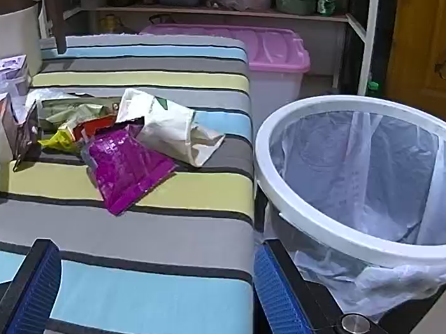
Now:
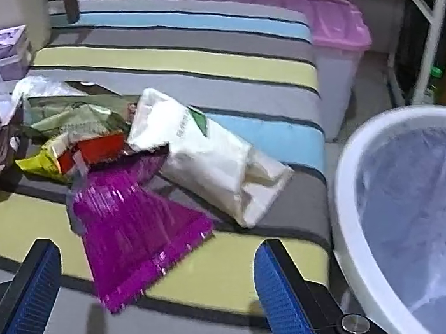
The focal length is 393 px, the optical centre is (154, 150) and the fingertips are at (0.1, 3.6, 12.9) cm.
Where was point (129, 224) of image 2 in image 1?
[123, 161]
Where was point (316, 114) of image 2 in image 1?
[245, 107]
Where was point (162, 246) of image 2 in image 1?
[143, 176]
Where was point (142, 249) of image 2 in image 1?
[132, 176]
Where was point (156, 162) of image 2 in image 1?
[136, 128]
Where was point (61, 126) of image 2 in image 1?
[66, 119]
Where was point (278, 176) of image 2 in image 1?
[216, 138]
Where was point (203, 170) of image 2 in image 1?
[165, 131]
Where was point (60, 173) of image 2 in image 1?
[73, 142]
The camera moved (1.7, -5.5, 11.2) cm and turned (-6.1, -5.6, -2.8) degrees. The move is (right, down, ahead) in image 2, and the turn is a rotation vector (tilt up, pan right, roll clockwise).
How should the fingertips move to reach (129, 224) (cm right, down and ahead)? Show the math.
Match in image 1: (123, 161)
Lens distortion: small
Without the rotation = (123, 161) rotated by (6.1, 5.6, 2.8) degrees = (162, 119)
Parallax in y = 119 − 224 = -105 px
Pixels from centre = 119 − 150 = -31 px
Depth = (focal length × move down − pixels from centre × move ahead) ÷ parallax = (393 × (-5.5) − (-31) × 11.2) ÷ (-105) = (-2161.5 − (-347.2)) ÷ (-105) = -1814.3 ÷ (-105) = 17.3 cm
Right of the camera = (x − centre x) × depth ÷ focal length = (129 − 154) × 17.3 ÷ 393 = -1.1 cm
Down from the camera = (y − centre y) × depth ÷ focal length = (224 − 150) × 17.3 ÷ 393 = 3.3 cm
From the fingertips = (right, down, depth) − fingertips = (-1.1, 3.3, 17.3) − (0.1, 3.6, 12.9) = (-1.2, -0.3, 4.4) cm
Between the fingers? no
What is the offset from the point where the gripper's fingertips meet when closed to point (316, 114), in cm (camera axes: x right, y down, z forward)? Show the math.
Match in image 1: (245, 107)
Lens distortion: large, but it has little effect on this depth
Without the rotation = (245, 107) rotated by (6.1, 5.6, 2.8) degrees = (292, 68)
Parallax in y = 68 − 114 = -46 px
Pixels from centre = 68 − 150 = -82 px
Depth = (focal length × move down − pixels from centre × move ahead) ÷ parallax = (393 × (-5.5) − (-82) × 11.2) ÷ (-46) = (-2161.5 − (-918.4)) ÷ (-46) = -1243.1 ÷ (-46) = 27.0 cm
Right of the camera ≈ 11.9 cm
Down from the camera ≈ -2.6 cm
From the fingertips = (right, down, depth) − fingertips = (11.9, -2.6, 27.0) − (0.1, 3.6, 12.9) = (11.8, -6.2, 14.1) cm
Between the fingers? no
